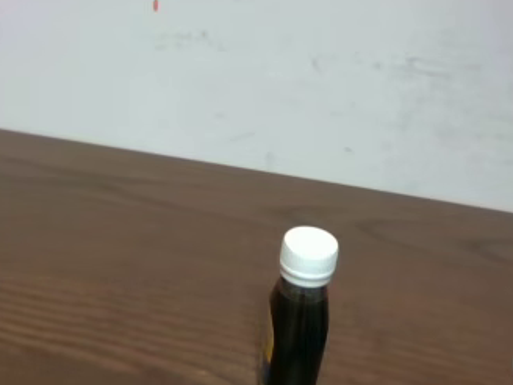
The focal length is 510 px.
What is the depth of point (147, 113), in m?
0.60
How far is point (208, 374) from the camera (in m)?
0.33
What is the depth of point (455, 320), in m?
0.42
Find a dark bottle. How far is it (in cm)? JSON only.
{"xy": [308, 251], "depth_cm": 26.0}
